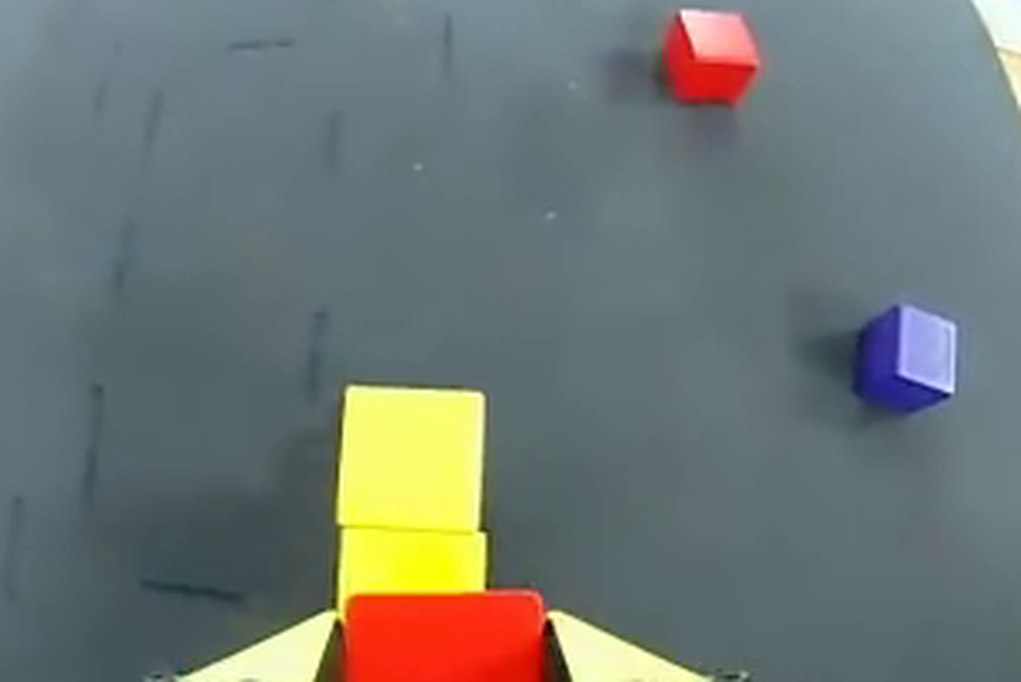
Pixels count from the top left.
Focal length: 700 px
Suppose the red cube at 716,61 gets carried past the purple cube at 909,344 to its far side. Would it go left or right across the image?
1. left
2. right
2. right
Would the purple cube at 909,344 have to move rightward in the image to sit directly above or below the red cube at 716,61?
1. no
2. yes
1. no
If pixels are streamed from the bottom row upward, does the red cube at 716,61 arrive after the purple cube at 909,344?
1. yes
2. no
1. yes
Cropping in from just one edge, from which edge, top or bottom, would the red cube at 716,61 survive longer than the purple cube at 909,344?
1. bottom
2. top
1. bottom
